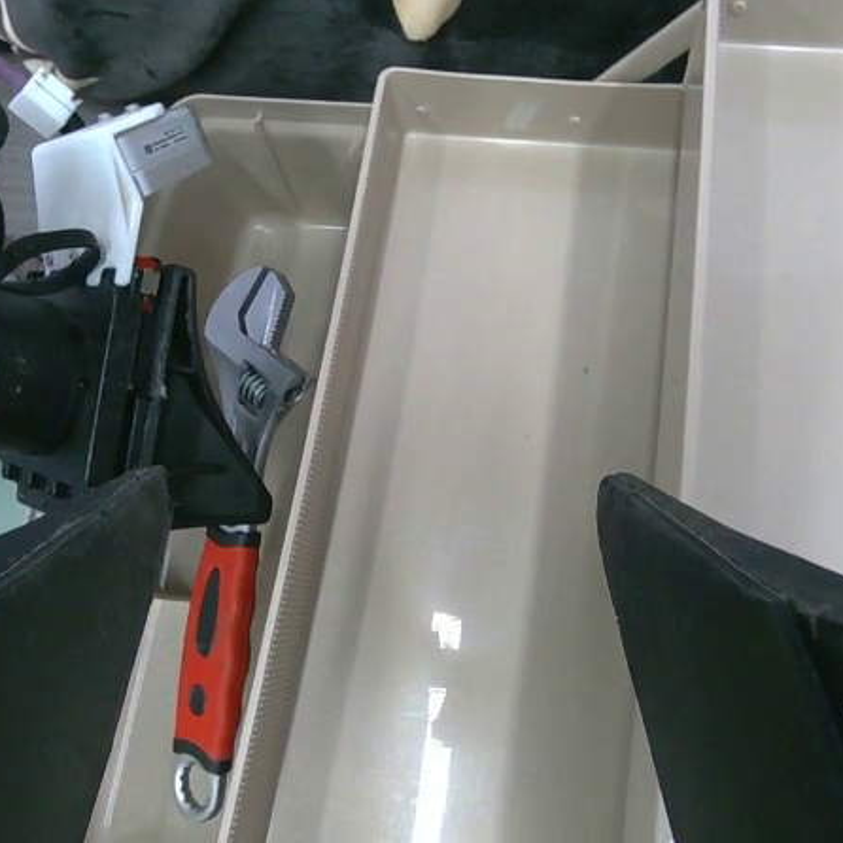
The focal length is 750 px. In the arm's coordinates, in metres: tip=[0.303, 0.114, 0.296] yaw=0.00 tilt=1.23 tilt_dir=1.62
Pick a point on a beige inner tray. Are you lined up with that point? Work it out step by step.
Beige inner tray: at (465, 709)
Spot straight below the gripper: (441, 576)
Offset right in the image ≈ 0.008 m
Offset up in the image ≈ -0.048 m
Image right, in the arm's axes = (cos(yaw), sin(yaw)) = (cos(0.00), sin(0.00)) = (1.000, 0.000)
Image up, in the arm's axes = (-sin(yaw), cos(yaw)) = (0.000, 1.000)
Move = offset right · image right + offset up · image up = 0.008 · (1.000, 0.000) + (-0.048) · (0.000, 1.000) = (0.008, -0.048) m
Target = tip + move = (0.303, 0.114) + (0.008, -0.048) = (0.311, 0.066) m
Length of the move = √(0.008² + (-0.048)²) = 0.049 m
Lined up (within 0.02 m)? 0.049 ≥ 0.02, so no
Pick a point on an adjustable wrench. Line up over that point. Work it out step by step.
Adjustable wrench: at (259, 384)
Spot straight below the gripper: (441, 576)
Offset right in the image ≈ -0.083 m
Offset up in the image ≈ 0.090 m
Image right, in the arm's axes = (cos(yaw), sin(yaw)) = (cos(0.00), sin(0.00)) = (1.000, 0.000)
Image up, in the arm's axes = (-sin(yaw), cos(yaw)) = (0.000, 1.000)
Move = offset right · image right + offset up · image up = -0.083 · (1.000, 0.000) + 0.090 · (0.000, 1.000) = (-0.083, 0.090) m
Target = tip + move = (0.303, 0.114) + (-0.083, 0.090) = (0.220, 0.204) m
Length of the move = √((-0.083)² + 0.090²) = 0.122 m
Already lined up (within 0.02 m)? 0.122 ≥ 0.02, so no
